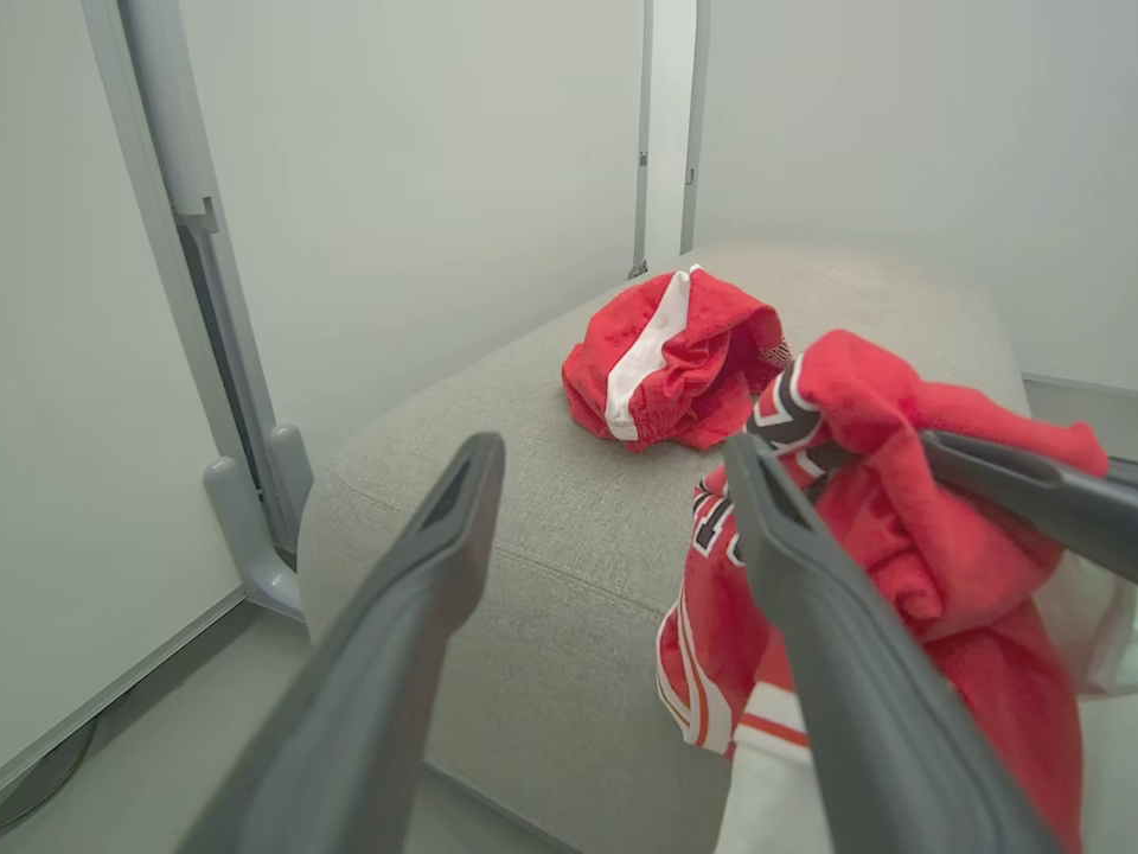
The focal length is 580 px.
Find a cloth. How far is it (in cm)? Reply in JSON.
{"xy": [683, 351], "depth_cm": 38.6}
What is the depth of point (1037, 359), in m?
1.169
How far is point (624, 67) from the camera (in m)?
1.251
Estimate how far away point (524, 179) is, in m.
1.020
